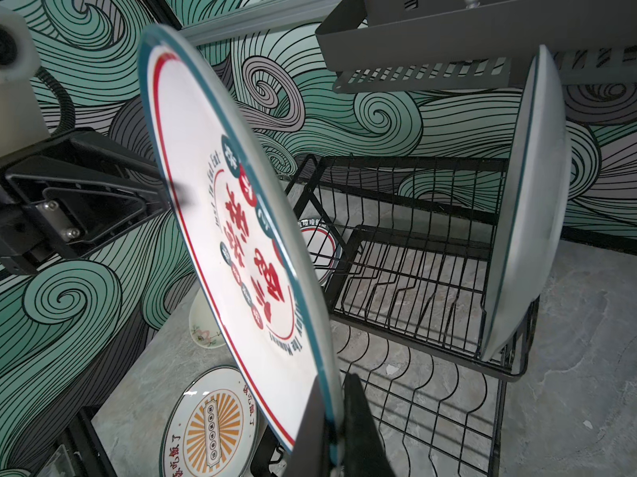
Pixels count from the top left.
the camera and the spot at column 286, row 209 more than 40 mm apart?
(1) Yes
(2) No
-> 1
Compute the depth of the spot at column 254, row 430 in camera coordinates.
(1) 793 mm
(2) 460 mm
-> 2
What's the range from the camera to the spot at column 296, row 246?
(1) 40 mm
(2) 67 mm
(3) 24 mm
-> 2
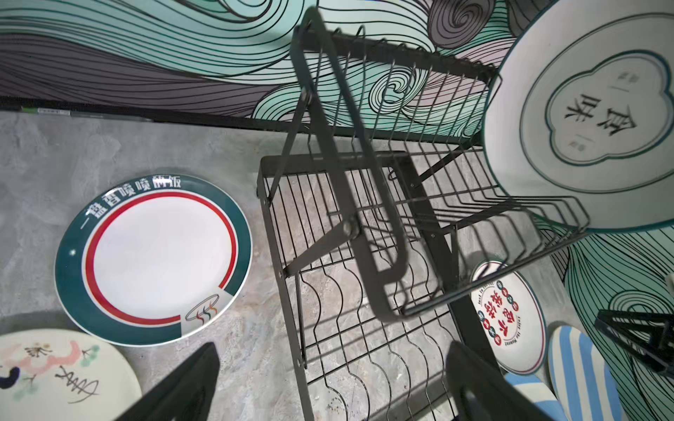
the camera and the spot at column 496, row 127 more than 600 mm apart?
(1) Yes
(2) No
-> 2
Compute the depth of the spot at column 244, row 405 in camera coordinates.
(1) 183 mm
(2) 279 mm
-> 2
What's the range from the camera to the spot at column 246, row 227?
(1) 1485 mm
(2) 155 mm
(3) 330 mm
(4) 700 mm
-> 3
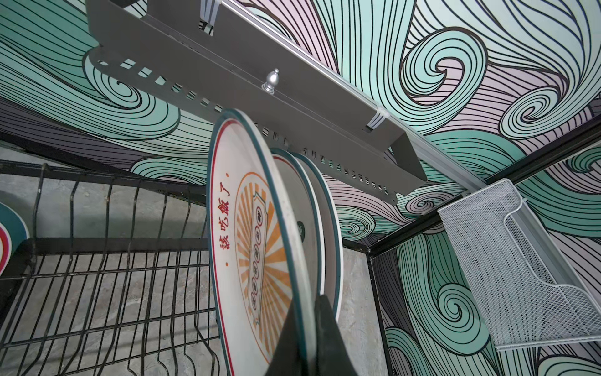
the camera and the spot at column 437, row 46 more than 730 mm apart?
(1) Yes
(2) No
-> 2
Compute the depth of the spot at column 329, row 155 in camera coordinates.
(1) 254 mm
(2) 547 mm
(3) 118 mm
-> 1
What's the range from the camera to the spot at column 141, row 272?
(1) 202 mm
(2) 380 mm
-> 2
